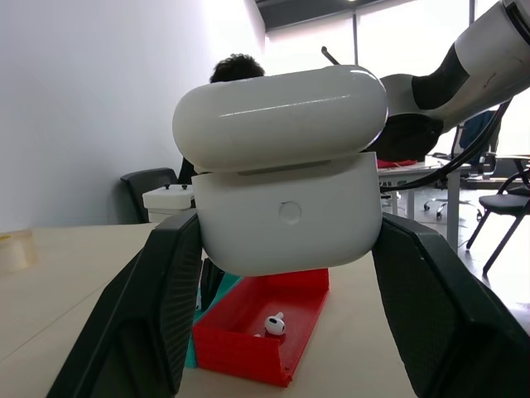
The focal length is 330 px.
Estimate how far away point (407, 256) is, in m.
0.076
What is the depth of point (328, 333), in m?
0.290
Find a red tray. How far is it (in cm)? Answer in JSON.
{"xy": [251, 354], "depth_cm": 23.6}
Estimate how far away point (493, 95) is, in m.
0.270
